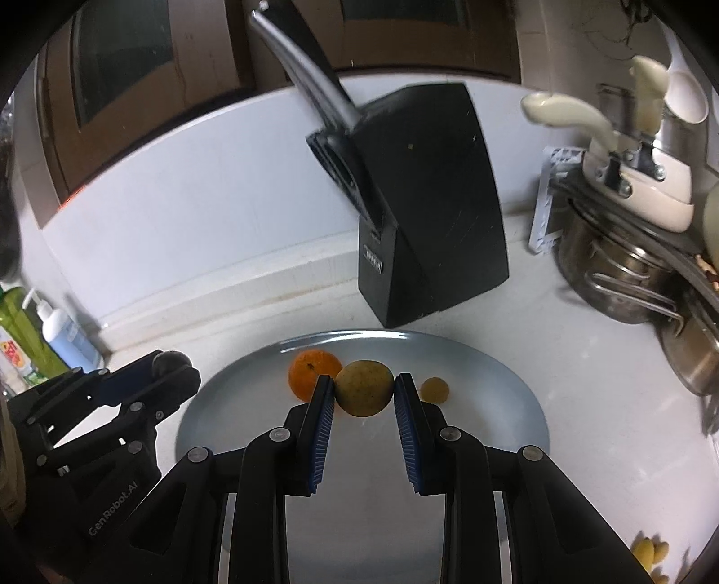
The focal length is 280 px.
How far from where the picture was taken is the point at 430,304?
0.932 ft

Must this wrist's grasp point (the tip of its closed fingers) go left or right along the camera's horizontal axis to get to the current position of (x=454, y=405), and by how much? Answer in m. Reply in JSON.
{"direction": "right", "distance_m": 0.074}

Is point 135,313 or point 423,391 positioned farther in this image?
point 135,313

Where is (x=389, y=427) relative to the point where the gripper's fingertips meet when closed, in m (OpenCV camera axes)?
(0.020, 0.059, 0.079)

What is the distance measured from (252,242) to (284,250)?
0.04m

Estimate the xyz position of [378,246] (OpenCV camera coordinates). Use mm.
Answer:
(14, -57, 252)

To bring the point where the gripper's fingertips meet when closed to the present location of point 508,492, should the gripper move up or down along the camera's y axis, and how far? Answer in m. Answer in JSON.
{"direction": "down", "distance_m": 0.017}

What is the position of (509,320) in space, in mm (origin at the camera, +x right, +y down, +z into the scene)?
(161, 13, 276)

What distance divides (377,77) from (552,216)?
286 millimetres

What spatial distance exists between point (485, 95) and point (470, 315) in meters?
0.28

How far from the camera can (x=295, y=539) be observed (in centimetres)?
14.4

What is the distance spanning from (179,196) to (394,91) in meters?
0.25

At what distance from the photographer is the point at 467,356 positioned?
22.6 cm

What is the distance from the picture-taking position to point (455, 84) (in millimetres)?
146

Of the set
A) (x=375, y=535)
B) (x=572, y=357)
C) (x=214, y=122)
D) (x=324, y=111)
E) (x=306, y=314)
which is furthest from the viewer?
(x=306, y=314)

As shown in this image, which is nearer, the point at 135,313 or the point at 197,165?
the point at 197,165

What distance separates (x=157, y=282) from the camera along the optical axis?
297mm

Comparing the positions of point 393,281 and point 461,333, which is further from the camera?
point 461,333

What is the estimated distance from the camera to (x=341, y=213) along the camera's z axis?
12.32 inches

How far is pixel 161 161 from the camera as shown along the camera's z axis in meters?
0.21

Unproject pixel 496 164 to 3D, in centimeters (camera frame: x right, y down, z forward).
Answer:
(18.2, -19.8, 30.9)

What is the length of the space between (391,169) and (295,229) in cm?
16.8

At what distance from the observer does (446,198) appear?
206 millimetres

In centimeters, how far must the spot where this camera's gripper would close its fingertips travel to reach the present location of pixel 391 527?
11.8

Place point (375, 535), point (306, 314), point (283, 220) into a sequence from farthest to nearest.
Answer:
point (306, 314)
point (283, 220)
point (375, 535)

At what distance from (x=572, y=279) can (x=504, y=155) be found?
191mm

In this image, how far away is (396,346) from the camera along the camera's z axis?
250mm
